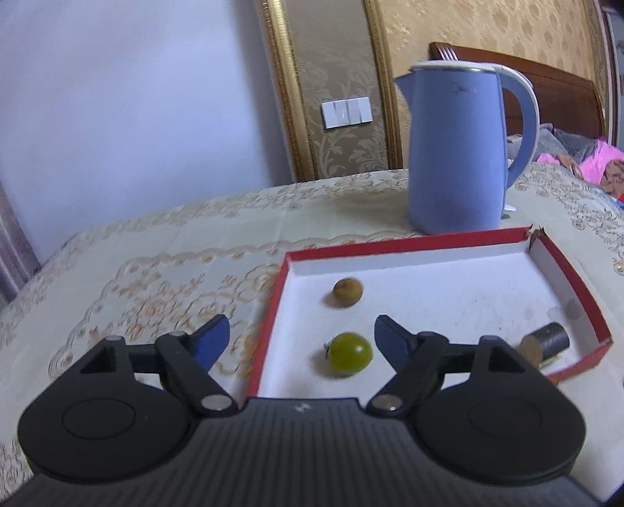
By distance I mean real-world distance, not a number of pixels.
need distance the point at (446, 110) to the point at (391, 32)
Tell me briefly. roughly 84.7 centimetres
Tell me whether the point at (446, 110) is closer to the camera than the point at (412, 165). yep
Which is at less depth: the point at (84, 259) or the point at (101, 319)? Tell me briefly. The point at (101, 319) sits closer.
Say the depth of the point at (391, 32). Tell me briefly. It's 82.4 centimetres away.
How long would a straight line from the point at (412, 165) to the point at (111, 217) be? Tell me briefly. It comes to 107.3 centimetres.
In the actual world, the point at (84, 259) is how far from the point at (394, 202)? Tell me briefly. roughly 66.7 centimetres
Work out how far the point at (394, 202) is from the camera's viewpoint. Tell me briefly. Depth: 46.7 centimetres.
50 centimetres: is the point at (111, 217) farther than that from the camera? yep
